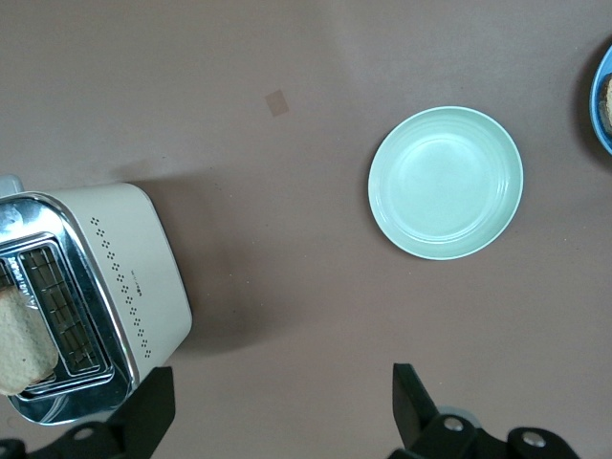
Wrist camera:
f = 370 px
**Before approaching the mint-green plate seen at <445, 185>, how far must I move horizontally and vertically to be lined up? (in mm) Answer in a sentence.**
The horizontal and vertical correction to target the mint-green plate seen at <445, 185> is 193 millimeters right and 97 millimeters up.

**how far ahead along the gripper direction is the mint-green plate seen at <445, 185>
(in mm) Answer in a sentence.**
The fingertips would come level with the mint-green plate seen at <445, 185> after a forward move of 344 millimeters.

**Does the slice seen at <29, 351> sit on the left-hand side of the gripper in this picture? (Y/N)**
Y

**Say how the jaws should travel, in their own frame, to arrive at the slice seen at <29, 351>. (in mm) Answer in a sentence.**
In the end effector's frame, the offset from the fingertips to the slice seen at <29, 351> is 279 millimeters left, 78 millimeters down and 208 millimeters forward.

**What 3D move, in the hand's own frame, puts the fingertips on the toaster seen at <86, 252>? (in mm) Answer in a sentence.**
Relative to the gripper's fingertips, the toaster seen at <86, 252> is positioned 211 millimeters left, 25 millimeters up and 204 millimeters forward.

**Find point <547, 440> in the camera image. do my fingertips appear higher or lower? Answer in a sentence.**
The fingertips are higher in the camera image.

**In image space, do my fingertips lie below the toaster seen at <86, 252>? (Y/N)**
Y.

